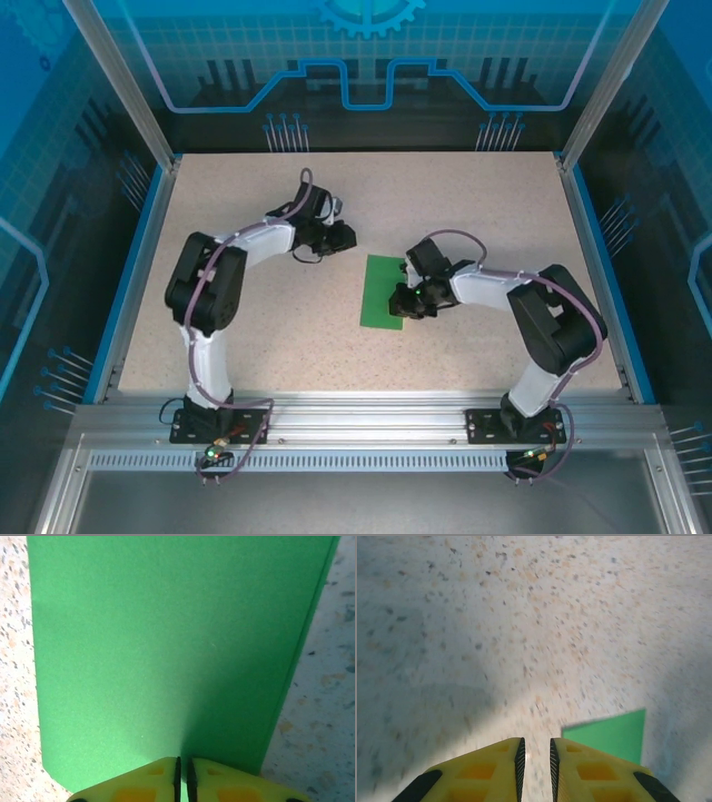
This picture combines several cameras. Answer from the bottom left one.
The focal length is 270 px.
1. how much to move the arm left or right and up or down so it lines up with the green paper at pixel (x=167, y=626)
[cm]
left: 0.6 centimeters; up: 4.8 centimeters
